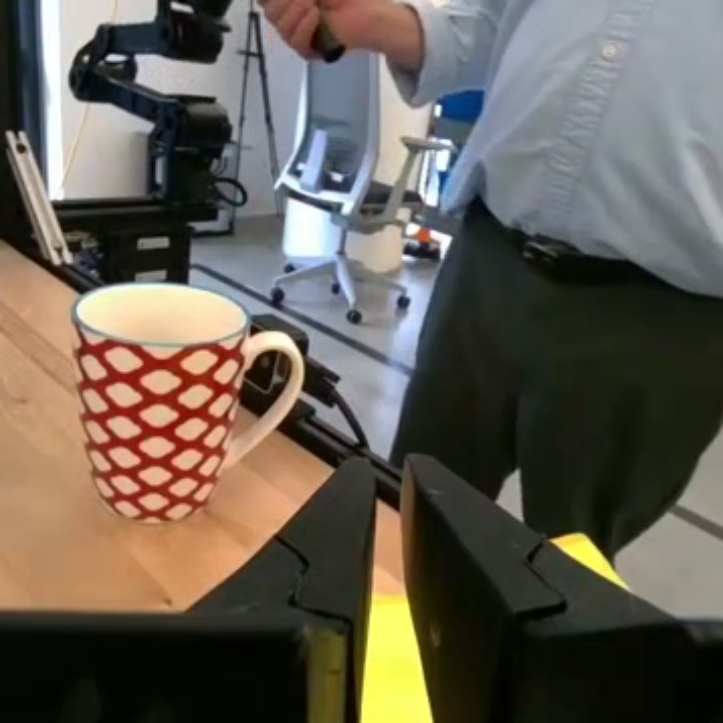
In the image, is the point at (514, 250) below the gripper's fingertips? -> No.
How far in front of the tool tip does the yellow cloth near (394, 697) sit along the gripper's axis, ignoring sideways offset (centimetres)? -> Around 8.3 centimetres to go.
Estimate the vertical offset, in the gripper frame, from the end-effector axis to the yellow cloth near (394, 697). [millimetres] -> Move 135 millimetres down.
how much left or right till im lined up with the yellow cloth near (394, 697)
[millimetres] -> From here, 14 millimetres to the right.
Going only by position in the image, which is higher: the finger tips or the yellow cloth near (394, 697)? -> The finger tips are higher in the image.
